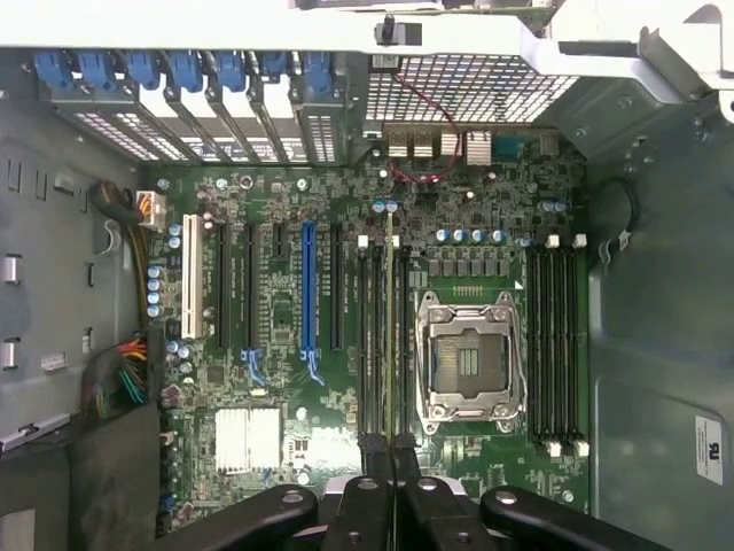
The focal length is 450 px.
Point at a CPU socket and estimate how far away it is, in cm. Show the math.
Location: (470, 375)
Edges: (468, 305), (472, 420)
Apparent size = sqrt((472 - 468)^2 + (420 - 305)^2) = 115 px
Actual size ≈ 8.2 cm
Distance from the camera = focal length * actual size / apparent size = 450 * 8.2 / 115 = 32.1 cm
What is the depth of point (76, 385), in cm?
24.9
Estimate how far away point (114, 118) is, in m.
0.238
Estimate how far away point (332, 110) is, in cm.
22.8
